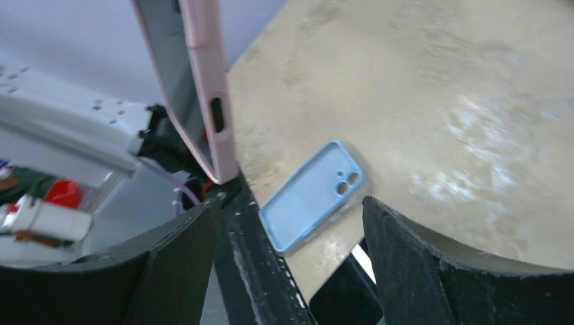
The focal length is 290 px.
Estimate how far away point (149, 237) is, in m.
0.091
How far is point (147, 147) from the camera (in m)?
0.438
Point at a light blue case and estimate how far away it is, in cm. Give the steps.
Location: (327, 179)
Endpoints: (268, 235), (352, 157)
Span in pixels = √((352 - 268)² + (235 - 157)²) = 115 px
Real span ≈ 15.4 cm
Depth = focal length · real span / span in pixels = 290 · 15.4 / 115 = 38.8 cm
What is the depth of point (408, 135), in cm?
34.3
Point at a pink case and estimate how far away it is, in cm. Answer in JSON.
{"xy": [206, 32], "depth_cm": 9.9}
